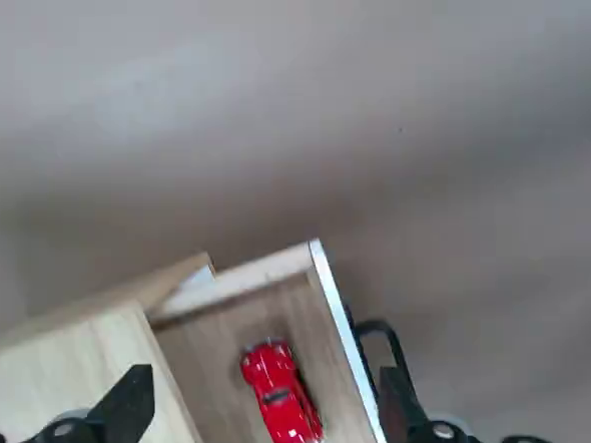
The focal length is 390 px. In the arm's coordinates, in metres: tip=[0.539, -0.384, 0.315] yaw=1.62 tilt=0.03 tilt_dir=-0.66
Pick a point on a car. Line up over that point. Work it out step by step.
Car: at (280, 397)
Spot straight below the gripper: (292, 248)
Gap right in the image ≈ -0.005 m
Gap up in the image ≈ -0.108 m
Image right, in the arm's axes = (cos(yaw), sin(yaw)) = (cos(1.62), sin(1.62)) = (-0.049, 0.999)
Image up, in the arm's axes = (-sin(yaw), cos(yaw)) = (-0.999, -0.049)
Move = gap right * image right + gap up * image up = -0.005 * (-0.049, 0.999) + (-0.108) * (-0.999, -0.049) = (0.108, 0.000) m
Target = tip + move = (0.539, -0.384) + (0.108, 0.000) = (0.647, -0.384) m
Distance to move = sqrt(0.108^2 + 0.000^2) = 0.108 m
Lined up before the move (within 0.02 m)? 0.108 >= 0.02, so no
